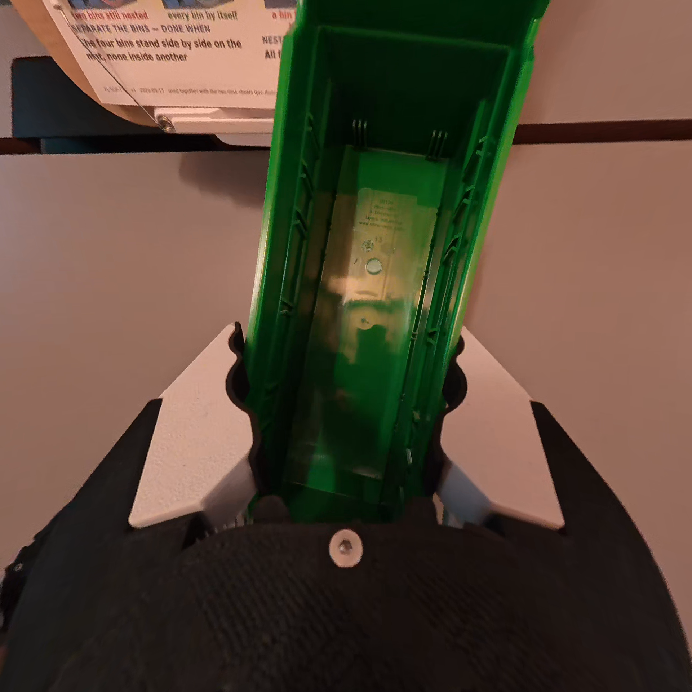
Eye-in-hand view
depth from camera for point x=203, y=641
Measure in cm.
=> 4.0 centimeters
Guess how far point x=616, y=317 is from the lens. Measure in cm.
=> 30.5 centimeters
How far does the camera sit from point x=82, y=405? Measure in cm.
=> 37.0 centimeters
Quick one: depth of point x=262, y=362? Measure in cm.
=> 13.7 centimeters
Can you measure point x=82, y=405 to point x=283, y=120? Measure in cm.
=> 43.2 centimeters
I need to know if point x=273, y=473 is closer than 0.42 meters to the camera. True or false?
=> true
